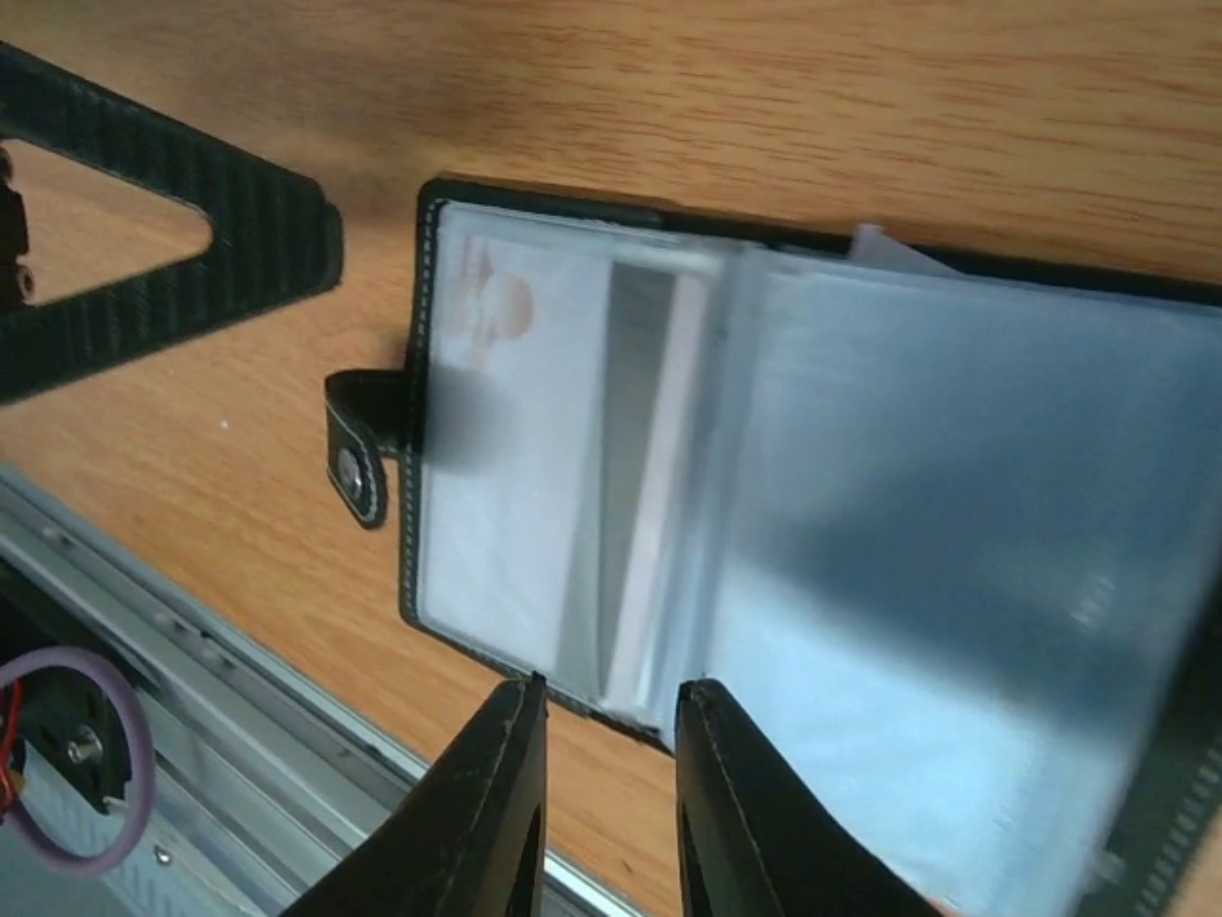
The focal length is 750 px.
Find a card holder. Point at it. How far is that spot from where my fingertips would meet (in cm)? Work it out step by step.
Where the fingertips would meet: at (610, 719), depth ≈ 9.5 cm
Card holder: at (902, 497), depth ≈ 11.0 cm
Ahead = object depth - fingertip depth = 11.0 - 9.5 = 1.5 cm
Right of the fingertips ≈ 4.3 cm
Down from the fingertips ≈ -2.7 cm
Total distance = sqrt(ahead^2 + right^2 + down^2) = sqrt(1.5^2 + 4.3^2 + (-2.7)^2) = 5.3 cm
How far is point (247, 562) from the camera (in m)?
0.22
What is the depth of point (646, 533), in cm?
13.8
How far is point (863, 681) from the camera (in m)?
0.12
